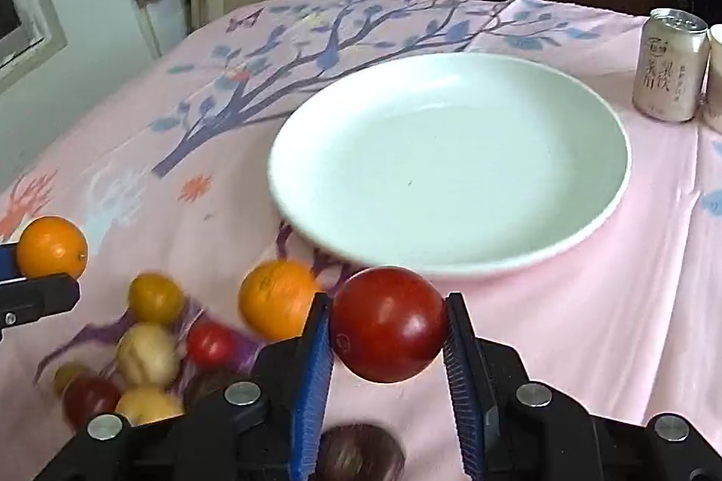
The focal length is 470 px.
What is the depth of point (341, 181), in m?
0.343
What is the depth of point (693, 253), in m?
0.253
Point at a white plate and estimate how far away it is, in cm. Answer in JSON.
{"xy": [431, 164], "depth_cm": 34.6}
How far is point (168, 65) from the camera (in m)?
0.576
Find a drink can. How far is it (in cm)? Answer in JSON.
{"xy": [673, 56], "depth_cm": 32.1}
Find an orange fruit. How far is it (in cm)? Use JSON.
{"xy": [275, 296], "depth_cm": 23.1}
